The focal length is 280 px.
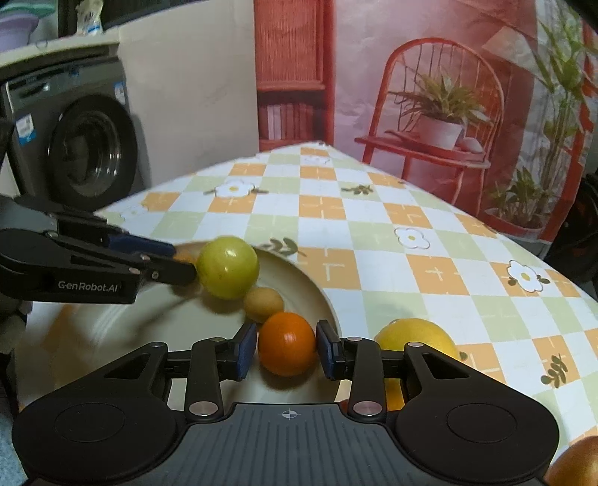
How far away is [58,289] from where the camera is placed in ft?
0.313

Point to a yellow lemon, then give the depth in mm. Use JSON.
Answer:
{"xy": [415, 335], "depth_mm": 136}

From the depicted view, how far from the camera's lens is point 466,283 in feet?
0.768

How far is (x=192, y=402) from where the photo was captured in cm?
6.0

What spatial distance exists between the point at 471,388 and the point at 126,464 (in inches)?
3.22

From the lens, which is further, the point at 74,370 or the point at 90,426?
the point at 74,370

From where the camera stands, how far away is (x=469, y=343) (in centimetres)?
18.2

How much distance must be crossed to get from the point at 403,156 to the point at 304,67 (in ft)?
1.252

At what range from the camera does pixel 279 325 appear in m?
0.140

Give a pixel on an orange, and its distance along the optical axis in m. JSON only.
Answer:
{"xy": [287, 344], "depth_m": 0.137}

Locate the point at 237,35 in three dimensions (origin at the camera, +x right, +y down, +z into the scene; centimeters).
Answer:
(-18.1, -83.7, 77.3)

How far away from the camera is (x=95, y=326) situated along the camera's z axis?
17.9 centimetres

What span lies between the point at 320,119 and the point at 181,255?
63.4 centimetres

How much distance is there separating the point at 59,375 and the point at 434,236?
15.09 inches

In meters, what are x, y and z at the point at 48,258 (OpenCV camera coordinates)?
(-0.110, -0.001, 0.095)

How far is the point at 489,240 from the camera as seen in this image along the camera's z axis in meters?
0.294

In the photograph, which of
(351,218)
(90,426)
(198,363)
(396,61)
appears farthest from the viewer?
(396,61)

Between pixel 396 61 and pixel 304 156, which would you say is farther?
pixel 396 61

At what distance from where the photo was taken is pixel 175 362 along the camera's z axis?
0.279ft

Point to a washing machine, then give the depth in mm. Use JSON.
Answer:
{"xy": [79, 138], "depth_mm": 801}

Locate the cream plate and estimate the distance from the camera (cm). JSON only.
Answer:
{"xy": [321, 295], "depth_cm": 18.7}
